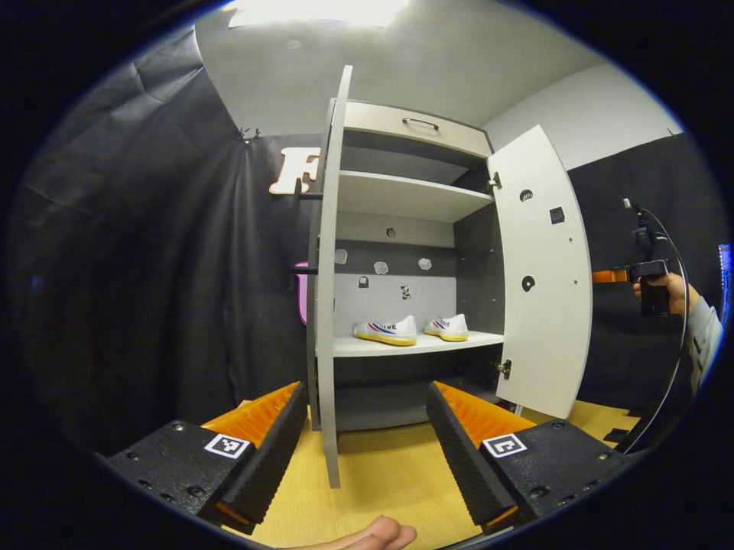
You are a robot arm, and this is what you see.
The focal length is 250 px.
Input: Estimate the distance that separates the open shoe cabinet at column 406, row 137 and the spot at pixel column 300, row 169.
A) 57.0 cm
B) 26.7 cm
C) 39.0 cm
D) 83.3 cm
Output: A)
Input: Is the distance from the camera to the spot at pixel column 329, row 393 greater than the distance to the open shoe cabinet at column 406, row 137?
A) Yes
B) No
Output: B)
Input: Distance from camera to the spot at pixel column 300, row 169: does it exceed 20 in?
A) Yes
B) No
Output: A)
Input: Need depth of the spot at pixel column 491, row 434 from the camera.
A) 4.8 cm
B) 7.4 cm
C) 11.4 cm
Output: B)
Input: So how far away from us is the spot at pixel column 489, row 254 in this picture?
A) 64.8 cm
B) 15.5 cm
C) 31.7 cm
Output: A)
